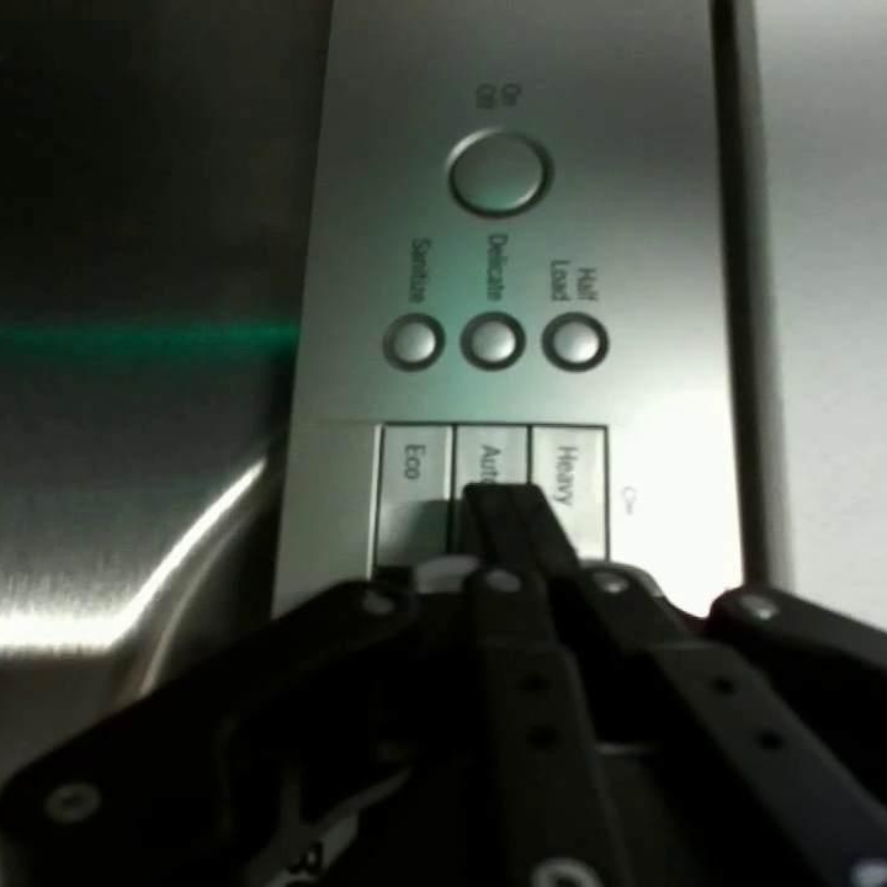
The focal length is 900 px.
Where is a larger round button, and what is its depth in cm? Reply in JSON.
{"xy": [495, 170], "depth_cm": 20.3}
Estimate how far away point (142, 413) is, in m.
0.207
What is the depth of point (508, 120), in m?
0.207
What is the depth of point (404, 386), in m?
0.192
